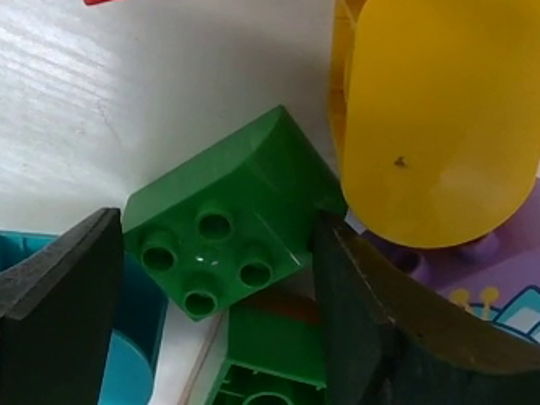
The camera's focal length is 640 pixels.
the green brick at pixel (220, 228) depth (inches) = 5.6
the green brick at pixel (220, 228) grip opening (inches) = 1.9
